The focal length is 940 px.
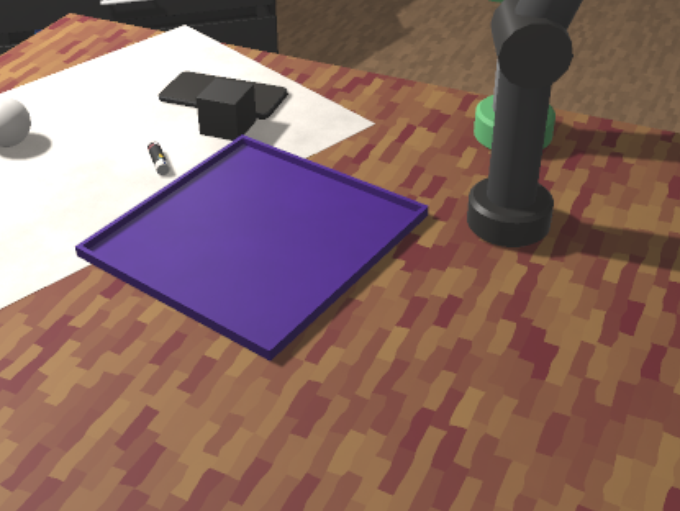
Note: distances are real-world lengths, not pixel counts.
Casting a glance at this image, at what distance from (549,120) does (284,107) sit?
0.999 feet

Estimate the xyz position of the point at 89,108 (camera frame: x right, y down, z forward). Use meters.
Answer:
(-0.304, -0.178, 1.108)

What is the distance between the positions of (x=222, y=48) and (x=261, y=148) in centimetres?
27.4

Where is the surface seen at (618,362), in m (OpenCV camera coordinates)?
(0.221, 0.085, 0.778)

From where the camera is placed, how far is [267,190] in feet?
3.16

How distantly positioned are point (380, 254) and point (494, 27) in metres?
0.23

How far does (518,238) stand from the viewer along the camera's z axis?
88.4 centimetres

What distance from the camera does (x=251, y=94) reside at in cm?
104.9

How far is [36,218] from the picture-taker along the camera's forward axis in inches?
36.71

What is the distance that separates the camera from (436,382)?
0.76 metres

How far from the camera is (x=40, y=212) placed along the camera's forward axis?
941 millimetres

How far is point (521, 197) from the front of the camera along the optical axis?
87.5 centimetres

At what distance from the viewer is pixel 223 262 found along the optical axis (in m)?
0.87

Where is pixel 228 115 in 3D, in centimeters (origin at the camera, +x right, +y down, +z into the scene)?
(-12.3, -15.6, 102.6)

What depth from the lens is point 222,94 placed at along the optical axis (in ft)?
3.39
